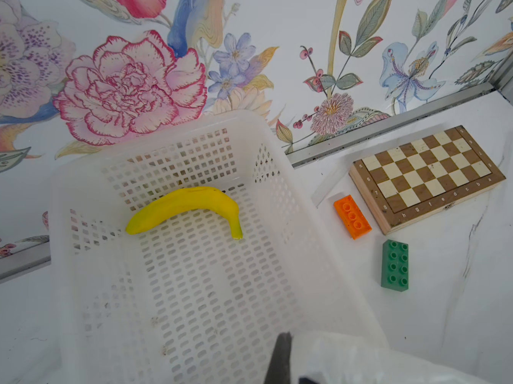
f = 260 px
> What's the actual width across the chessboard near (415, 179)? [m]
Around 0.125 m, I'd say.
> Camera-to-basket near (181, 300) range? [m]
Approximately 0.339 m.
